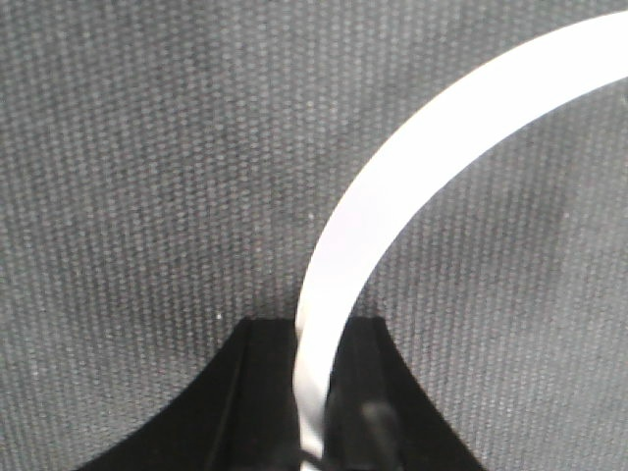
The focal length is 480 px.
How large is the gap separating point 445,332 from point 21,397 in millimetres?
111

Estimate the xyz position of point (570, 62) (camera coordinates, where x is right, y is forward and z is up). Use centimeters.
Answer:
(4.5, 8.2, 2.6)

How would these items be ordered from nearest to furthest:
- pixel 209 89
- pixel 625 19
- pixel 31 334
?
pixel 625 19, pixel 209 89, pixel 31 334

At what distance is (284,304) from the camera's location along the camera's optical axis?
0.387 feet

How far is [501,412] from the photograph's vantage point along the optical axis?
12.9 centimetres

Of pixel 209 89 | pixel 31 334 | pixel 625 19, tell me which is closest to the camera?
pixel 625 19

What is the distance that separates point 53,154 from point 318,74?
0.060 meters

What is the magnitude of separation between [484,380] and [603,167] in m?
0.060

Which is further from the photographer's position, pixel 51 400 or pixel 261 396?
pixel 51 400

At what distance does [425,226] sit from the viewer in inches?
4.38

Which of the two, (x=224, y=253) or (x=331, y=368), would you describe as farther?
(x=224, y=253)

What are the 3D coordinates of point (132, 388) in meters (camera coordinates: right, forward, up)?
(-0.044, 0.126, -0.045)

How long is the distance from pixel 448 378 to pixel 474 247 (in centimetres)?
3.7

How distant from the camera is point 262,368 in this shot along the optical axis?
0.089 metres

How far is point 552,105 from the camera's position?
0.274ft

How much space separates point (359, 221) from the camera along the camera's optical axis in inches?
3.56

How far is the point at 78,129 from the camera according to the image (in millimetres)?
105

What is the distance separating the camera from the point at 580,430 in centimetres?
13.1

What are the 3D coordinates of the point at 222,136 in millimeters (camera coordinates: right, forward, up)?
(-17, 104, 17)

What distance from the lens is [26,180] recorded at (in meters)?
0.109

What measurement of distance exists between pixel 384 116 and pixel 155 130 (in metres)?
0.049

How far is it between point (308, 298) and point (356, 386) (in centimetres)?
2.1
